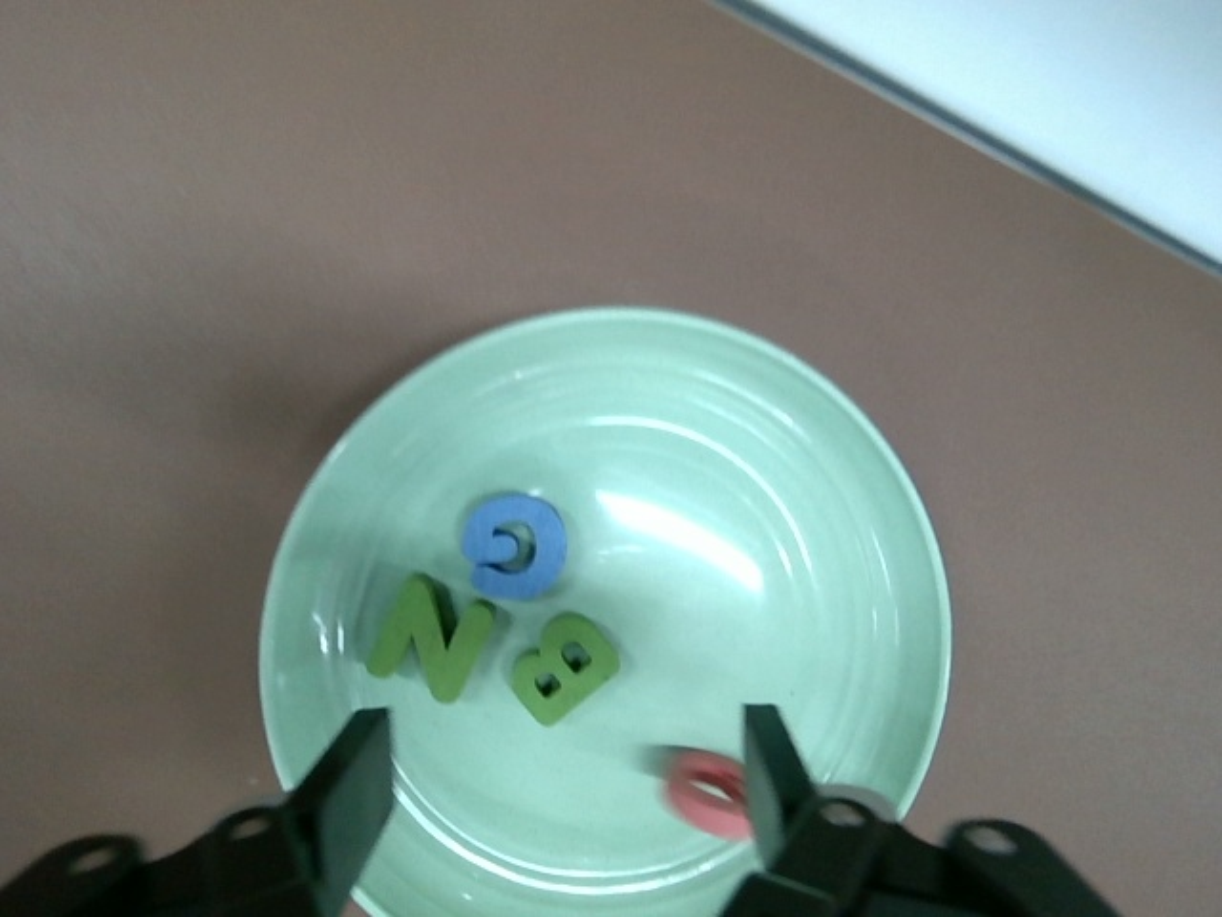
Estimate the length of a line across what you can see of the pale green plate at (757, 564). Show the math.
True size: about 19.2 cm
Edges: (266, 612), (948, 612)
Apparent size = 948 - 266 = 682 px
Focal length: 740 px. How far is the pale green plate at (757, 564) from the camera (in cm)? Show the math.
Depth = focal length * true size / apparent size = 740 * 19.2 / 682 = 20.8 cm
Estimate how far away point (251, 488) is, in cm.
21.6
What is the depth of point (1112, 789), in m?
0.253
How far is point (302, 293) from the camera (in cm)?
21.7
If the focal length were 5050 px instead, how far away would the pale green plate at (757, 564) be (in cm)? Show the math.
Depth = focal length * true size / apparent size = 5050 * 19.2 / 682 = 142.2 cm
